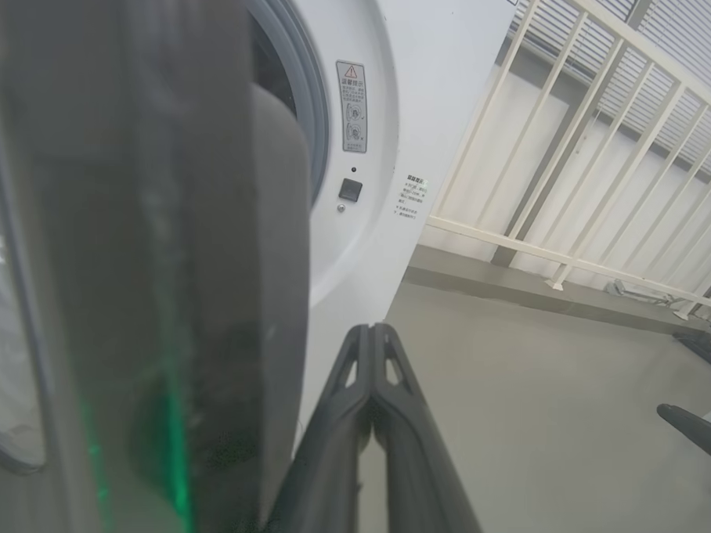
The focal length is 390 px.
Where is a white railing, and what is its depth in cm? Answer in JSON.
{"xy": [689, 246], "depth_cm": 173.0}
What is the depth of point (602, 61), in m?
1.210
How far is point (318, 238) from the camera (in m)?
0.425
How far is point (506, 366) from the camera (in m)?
1.069
